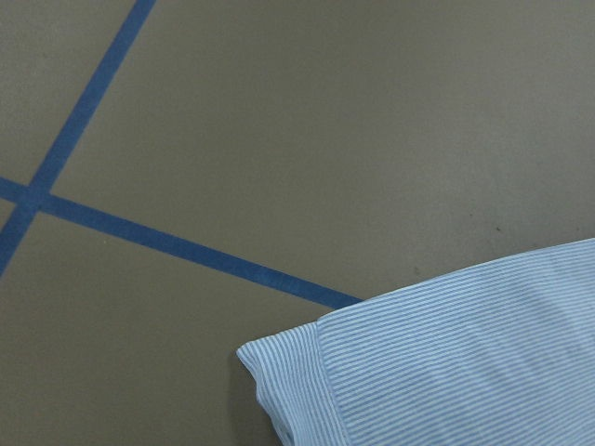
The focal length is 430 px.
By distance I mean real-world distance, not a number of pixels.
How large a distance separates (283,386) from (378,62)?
0.216 meters

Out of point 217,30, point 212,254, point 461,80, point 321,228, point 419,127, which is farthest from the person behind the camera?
point 461,80

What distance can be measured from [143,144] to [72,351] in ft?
0.351

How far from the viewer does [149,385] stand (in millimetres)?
193

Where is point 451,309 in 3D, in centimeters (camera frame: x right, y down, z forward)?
(8.7, 4.8, 24.4)

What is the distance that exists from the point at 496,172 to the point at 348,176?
110 millimetres

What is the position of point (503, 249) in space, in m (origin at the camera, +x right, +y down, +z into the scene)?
(0.129, 0.015, 0.272)

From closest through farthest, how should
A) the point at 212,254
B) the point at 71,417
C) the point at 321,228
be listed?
the point at 71,417
the point at 212,254
the point at 321,228

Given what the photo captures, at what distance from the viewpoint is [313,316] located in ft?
0.737

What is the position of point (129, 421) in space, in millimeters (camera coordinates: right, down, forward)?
(-73, 84, 186)

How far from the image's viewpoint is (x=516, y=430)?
0.219 meters

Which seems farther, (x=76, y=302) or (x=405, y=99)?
(x=405, y=99)

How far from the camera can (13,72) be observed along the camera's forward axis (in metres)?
0.220

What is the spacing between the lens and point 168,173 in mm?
227

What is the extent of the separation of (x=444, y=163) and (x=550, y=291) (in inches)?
4.06

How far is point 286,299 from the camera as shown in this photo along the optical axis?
0.223 m

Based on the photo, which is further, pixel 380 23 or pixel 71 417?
pixel 380 23

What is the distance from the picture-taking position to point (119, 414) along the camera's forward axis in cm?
18.6

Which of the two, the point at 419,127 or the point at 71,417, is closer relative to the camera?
the point at 71,417

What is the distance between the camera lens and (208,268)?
217 millimetres

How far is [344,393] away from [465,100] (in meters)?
0.217

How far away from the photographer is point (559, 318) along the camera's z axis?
0.261 meters

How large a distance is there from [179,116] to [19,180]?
3.33 inches
